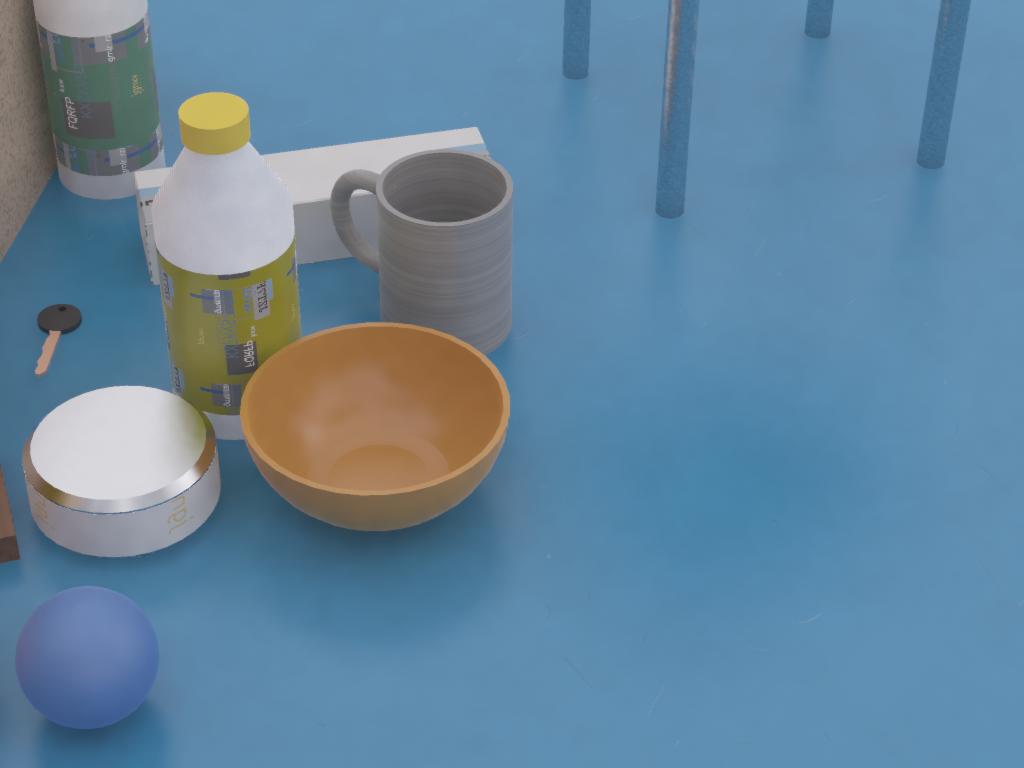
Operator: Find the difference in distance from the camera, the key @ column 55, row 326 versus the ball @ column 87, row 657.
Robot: about 0.234 m
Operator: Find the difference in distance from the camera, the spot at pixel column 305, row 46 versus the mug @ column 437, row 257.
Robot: about 0.273 m
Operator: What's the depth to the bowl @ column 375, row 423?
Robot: about 0.999 m
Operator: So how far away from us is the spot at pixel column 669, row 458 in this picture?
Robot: about 0.992 m
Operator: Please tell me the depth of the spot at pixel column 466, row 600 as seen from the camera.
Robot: about 0.919 m
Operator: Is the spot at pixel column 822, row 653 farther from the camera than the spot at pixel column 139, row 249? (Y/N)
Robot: N
